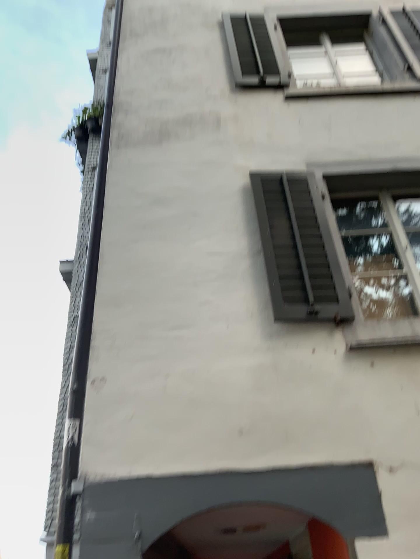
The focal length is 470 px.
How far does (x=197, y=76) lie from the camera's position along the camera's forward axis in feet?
15.3

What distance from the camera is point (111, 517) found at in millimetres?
2533

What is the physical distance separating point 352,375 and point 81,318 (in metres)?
1.87

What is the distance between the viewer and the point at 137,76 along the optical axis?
469 centimetres

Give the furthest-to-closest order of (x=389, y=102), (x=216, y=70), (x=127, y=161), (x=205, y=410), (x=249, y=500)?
(x=216, y=70) → (x=389, y=102) → (x=127, y=161) → (x=205, y=410) → (x=249, y=500)

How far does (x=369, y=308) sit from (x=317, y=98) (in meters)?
2.30

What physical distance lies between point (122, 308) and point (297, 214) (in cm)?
148

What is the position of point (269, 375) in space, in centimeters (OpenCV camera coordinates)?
(37, 61, 294)

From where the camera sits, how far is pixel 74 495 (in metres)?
2.67

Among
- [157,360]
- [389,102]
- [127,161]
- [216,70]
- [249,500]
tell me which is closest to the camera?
[249,500]

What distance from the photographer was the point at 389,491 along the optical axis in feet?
8.42

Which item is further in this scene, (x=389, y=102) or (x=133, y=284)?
(x=389, y=102)

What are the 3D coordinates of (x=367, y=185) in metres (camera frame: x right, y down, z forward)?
(1.35, -0.80, 4.02)

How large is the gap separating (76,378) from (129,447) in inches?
23.9

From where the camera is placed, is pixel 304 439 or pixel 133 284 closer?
pixel 304 439

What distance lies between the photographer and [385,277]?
361 centimetres

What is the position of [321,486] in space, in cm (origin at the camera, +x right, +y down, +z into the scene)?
(61, 116, 258)

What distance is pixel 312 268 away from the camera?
10.8ft

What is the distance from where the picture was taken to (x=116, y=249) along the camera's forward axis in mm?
3531

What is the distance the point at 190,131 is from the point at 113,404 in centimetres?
250

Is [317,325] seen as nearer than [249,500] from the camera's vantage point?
No

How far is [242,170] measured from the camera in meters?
3.89

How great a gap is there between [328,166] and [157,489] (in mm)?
2794
